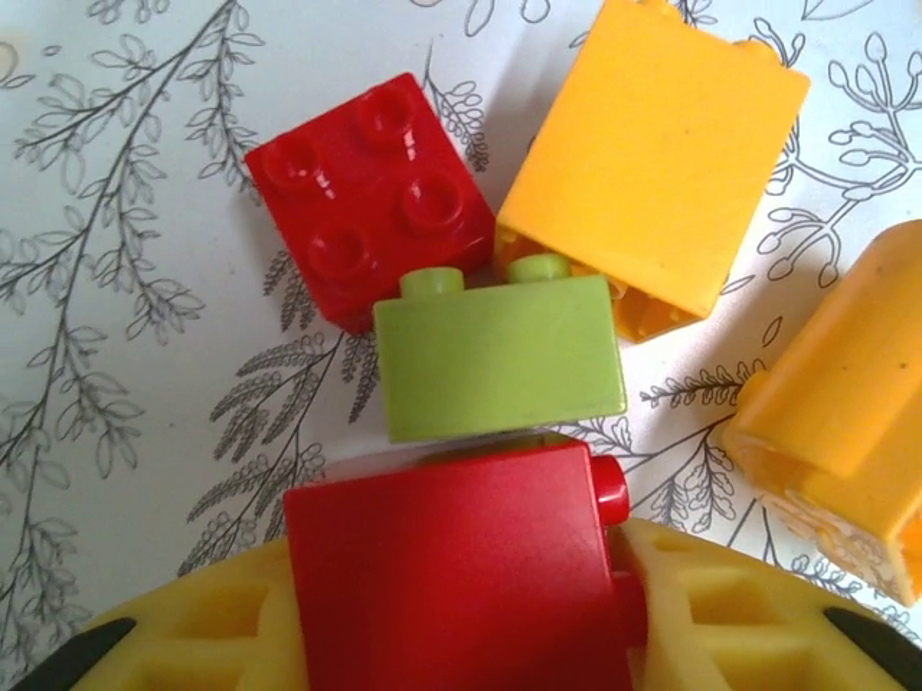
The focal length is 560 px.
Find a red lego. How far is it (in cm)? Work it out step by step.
Location: (454, 563)
Endpoints: (300, 609), (611, 564)
Size in the image = sqrt((611 - 300)^2 + (609 - 564)^2) = 314 px
True size ≈ 4.0 cm
Distance from the camera = focal length * true size / size in the image = 560 * 4.0 / 314 = 7.1 cm
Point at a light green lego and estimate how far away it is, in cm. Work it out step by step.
Location: (497, 354)
Endpoints: (379, 362), (615, 329)
Size in the image = sqrt((615 - 379)^2 + (362 - 329)^2) = 238 px
True size ≈ 3.2 cm
Distance from the camera = focal length * true size / size in the image = 560 * 3.2 / 238 = 7.5 cm
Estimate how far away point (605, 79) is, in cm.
7.8
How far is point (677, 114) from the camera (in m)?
0.077
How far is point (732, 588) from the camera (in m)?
0.071
